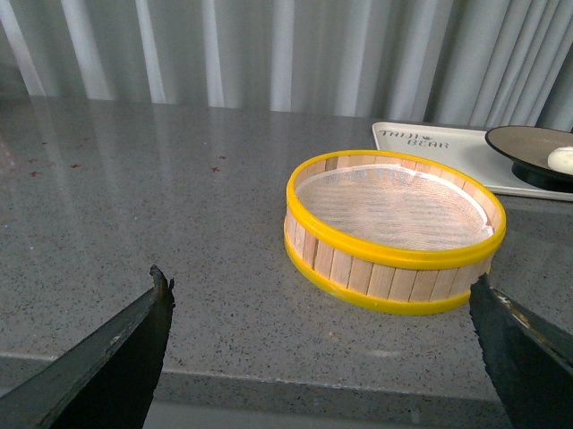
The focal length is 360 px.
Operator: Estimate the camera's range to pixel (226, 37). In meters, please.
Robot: 0.740 m
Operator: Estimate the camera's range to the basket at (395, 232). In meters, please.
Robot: 0.367 m
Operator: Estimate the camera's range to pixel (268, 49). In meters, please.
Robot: 0.756 m
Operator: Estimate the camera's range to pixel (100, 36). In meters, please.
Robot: 0.765 m
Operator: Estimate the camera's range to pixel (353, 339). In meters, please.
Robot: 0.287 m
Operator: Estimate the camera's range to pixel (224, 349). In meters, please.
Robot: 0.274 m
